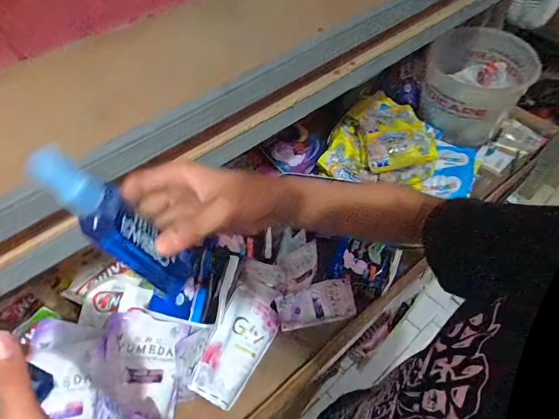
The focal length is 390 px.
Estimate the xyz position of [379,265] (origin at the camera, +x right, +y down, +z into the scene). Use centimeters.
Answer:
(19.6, 11.0, 76.1)

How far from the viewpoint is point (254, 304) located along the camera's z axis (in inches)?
29.11

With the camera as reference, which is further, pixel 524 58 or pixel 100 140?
pixel 524 58

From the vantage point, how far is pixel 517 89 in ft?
3.05

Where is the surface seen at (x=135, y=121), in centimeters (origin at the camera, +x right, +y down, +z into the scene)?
(-23.4, -14.4, 63.5)

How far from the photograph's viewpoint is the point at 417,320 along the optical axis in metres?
1.41

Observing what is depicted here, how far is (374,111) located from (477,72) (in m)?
0.38

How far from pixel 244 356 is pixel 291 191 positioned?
0.43 m

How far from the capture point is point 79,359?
0.62 m

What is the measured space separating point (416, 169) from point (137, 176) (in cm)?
64.3

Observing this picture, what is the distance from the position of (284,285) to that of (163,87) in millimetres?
417

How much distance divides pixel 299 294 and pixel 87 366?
384 millimetres

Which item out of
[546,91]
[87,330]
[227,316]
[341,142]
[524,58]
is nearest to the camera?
[87,330]

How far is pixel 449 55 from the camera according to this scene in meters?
1.07

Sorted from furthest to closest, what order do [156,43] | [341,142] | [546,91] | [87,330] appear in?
[546,91] > [341,142] > [87,330] > [156,43]

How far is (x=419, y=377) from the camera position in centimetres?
32.6

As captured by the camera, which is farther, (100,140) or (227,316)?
(227,316)

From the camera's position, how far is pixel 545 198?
194.4 cm

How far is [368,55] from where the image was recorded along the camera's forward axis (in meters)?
0.56

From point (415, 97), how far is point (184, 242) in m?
1.04

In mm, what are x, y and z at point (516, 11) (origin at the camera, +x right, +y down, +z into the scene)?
(729, -609, 1200)

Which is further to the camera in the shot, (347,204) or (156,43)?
(156,43)

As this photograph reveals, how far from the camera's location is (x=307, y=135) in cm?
95.6
